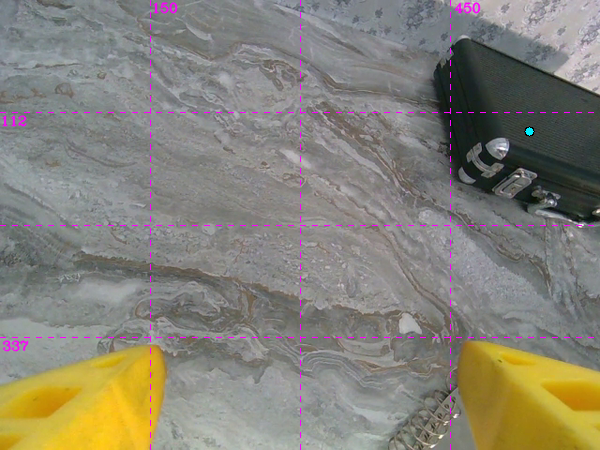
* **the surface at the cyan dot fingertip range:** 40.8 centimetres
